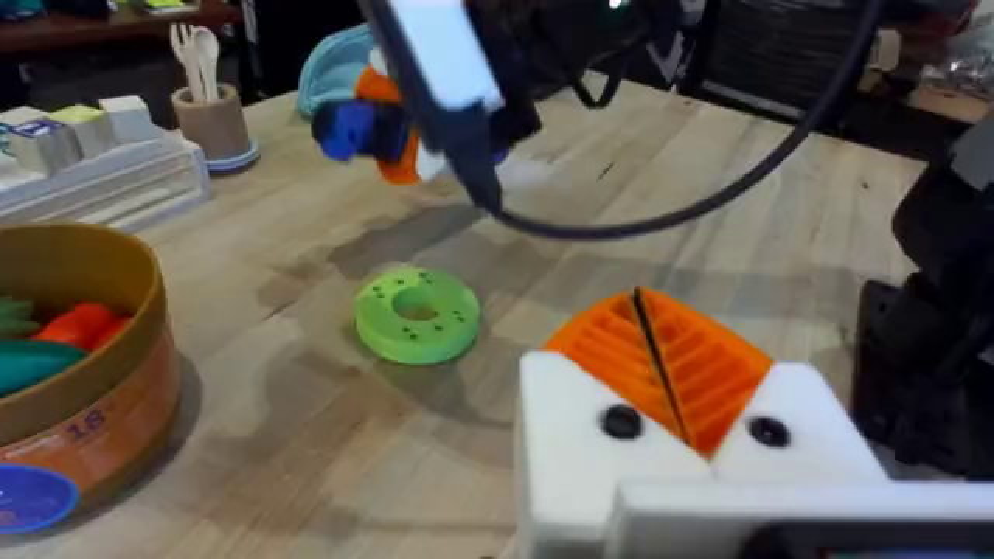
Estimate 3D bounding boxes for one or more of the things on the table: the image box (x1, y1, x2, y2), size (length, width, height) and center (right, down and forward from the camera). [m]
green ring: [356, 267, 481, 365]; [0.085, 0.081, 0.021]; [-0.057, 0.030, 0.404] m

